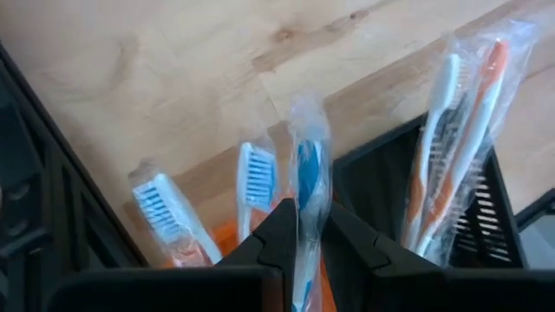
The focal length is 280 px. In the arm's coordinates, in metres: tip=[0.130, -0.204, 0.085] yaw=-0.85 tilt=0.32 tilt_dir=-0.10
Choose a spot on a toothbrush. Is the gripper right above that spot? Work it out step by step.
Toothbrush: at (494, 68)
Where the gripper would land: (262, 167)
Gap right in the image: about 0.111 m
Gap up in the image: about 0.061 m
Image right, in the arm's axes = (cos(yaw), sin(yaw)) = (cos(-0.85), sin(-0.85)) = (0.660, -0.751)
Image up, in the arm's axes = (-sin(yaw), cos(yaw)) = (0.751, 0.660)
Move = gap right * image right + gap up * image up = 0.111 * (0.660, -0.751) + 0.061 * (0.751, 0.660) = (0.119, -0.043) m
Target = tip + move = (0.130, -0.204) + (0.119, -0.043) = (0.249, -0.247) m
Distance to move = sqrt(0.119^2 + (-0.043)^2) = 0.127 m
Lined up (within 0.02 m)? 0.127 >= 0.02, so no
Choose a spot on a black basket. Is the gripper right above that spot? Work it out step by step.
Black basket: at (373, 170)
Where the gripper would land: (262, 167)
Gap right in the image: about 0.090 m
Gap up in the image: about -0.006 m
Image right, in the arm's axes = (cos(yaw), sin(yaw)) = (cos(-0.85), sin(-0.85)) = (0.660, -0.751)
Image up, in the arm's axes = (-sin(yaw), cos(yaw)) = (0.751, 0.660)
Move = gap right * image right + gap up * image up = 0.090 * (0.660, -0.751) + (-0.006) * (0.751, 0.660) = (0.055, -0.072) m
Target = tip + move = (0.130, -0.204) + (0.055, -0.072) = (0.185, -0.276) m
Distance to move = sqrt(0.055^2 + (-0.072)^2) = 0.091 m
Lined up (within 0.02 m)? 0.091 >= 0.02, so no
